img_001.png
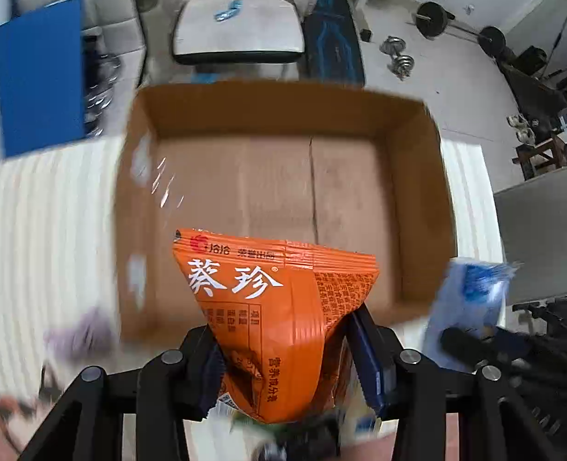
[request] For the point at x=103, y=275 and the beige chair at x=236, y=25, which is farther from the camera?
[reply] The beige chair at x=236, y=25.
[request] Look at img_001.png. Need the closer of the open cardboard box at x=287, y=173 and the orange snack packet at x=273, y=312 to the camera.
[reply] The orange snack packet.
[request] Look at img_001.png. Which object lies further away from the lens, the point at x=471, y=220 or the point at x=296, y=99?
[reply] The point at x=471, y=220.
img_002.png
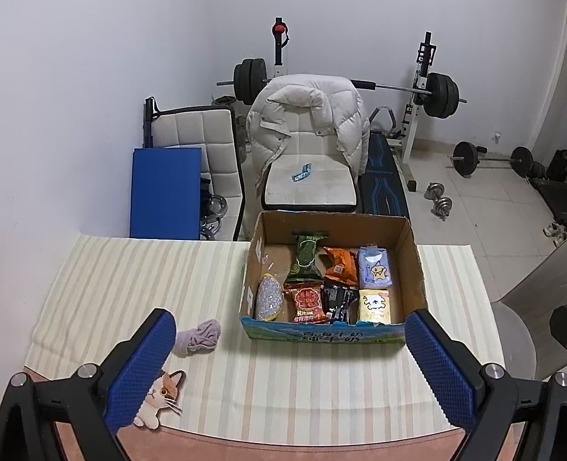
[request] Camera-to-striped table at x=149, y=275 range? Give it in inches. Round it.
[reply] 25 inches.
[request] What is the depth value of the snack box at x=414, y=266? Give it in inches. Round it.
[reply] 21 inches.
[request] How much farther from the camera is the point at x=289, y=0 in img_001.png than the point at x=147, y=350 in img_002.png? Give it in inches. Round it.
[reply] 29 inches.
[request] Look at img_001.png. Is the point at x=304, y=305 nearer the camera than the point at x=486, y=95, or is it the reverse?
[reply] The point at x=304, y=305.
